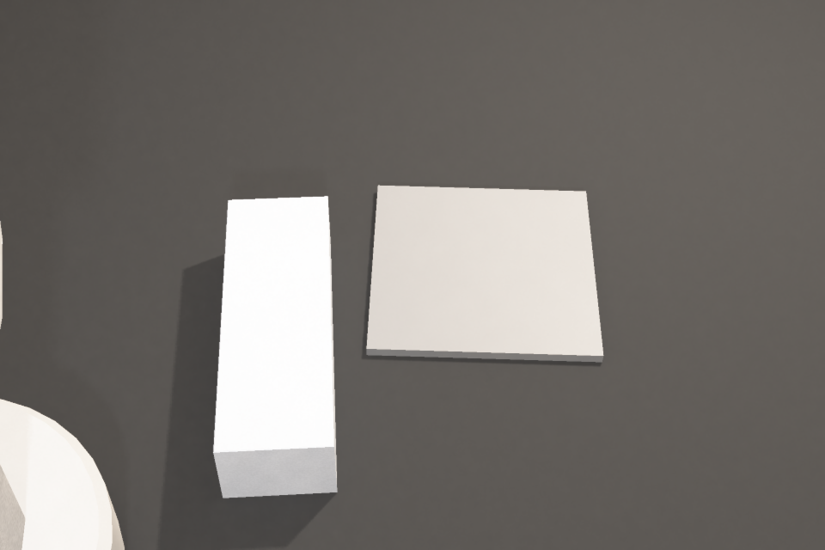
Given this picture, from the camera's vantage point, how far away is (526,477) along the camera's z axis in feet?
1.509

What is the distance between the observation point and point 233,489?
0.447 metres

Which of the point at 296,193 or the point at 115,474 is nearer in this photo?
the point at 115,474

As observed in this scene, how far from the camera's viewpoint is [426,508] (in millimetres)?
450

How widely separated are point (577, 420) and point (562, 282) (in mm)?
74

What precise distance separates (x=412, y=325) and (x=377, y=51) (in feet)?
0.673

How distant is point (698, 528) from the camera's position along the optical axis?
0.445 m

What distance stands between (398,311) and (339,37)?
212 mm

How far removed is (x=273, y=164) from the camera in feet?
1.909

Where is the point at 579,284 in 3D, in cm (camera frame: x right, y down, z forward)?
(7.7, 0.5, 52.4)

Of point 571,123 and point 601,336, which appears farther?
point 571,123

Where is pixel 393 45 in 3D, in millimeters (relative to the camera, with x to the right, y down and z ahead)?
(-11, -131, 650)

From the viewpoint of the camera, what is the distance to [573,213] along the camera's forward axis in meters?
0.555

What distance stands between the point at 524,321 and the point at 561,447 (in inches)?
2.53

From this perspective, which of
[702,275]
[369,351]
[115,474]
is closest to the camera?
[115,474]

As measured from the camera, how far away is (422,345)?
49.9 centimetres

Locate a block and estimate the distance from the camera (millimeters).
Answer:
(276, 351), 459 millimeters

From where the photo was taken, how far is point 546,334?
50.4 cm
